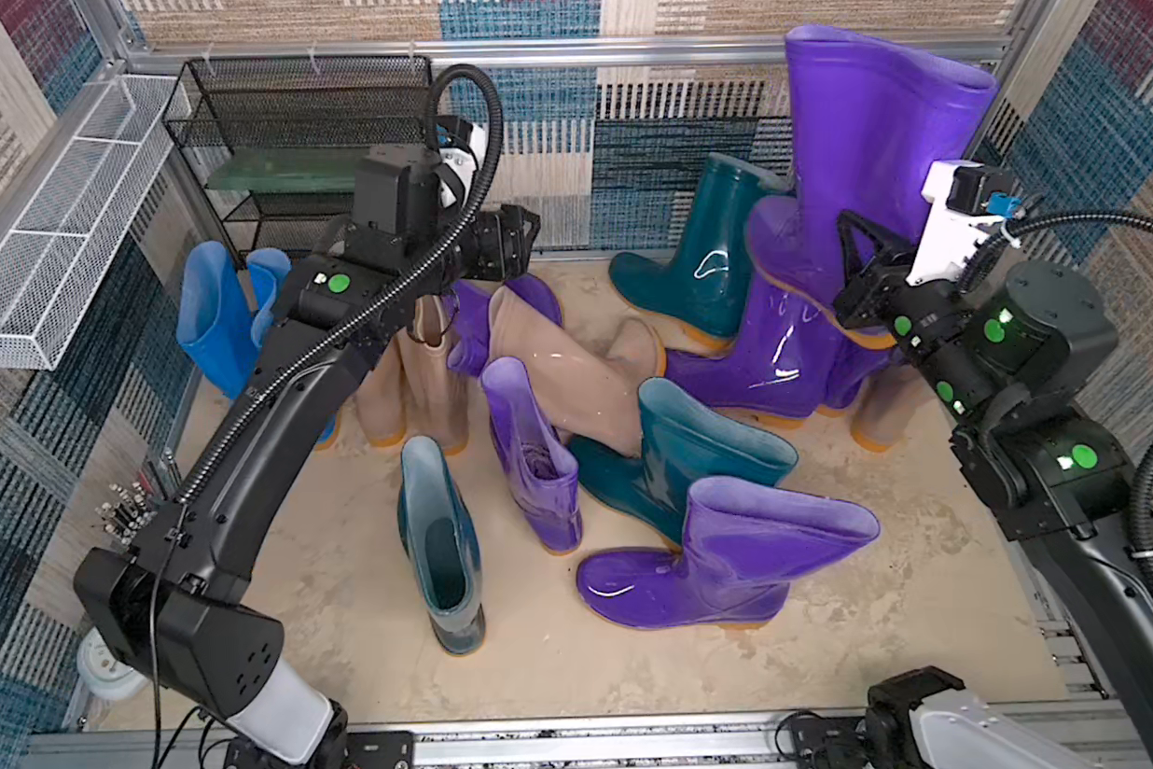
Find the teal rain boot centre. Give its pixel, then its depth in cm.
(687, 439), 71.2 cm
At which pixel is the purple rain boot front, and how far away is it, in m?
(777, 526), 0.637 m
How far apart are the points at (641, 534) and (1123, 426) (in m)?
0.571
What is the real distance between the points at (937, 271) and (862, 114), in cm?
13.4
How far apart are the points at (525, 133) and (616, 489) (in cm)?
55.3
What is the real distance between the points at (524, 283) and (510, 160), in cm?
19.8
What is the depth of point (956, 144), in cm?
51.0
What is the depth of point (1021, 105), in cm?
97.1
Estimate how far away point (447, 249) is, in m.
0.469
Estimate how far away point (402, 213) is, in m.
0.533
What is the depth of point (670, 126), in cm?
108.8
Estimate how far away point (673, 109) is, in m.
1.063
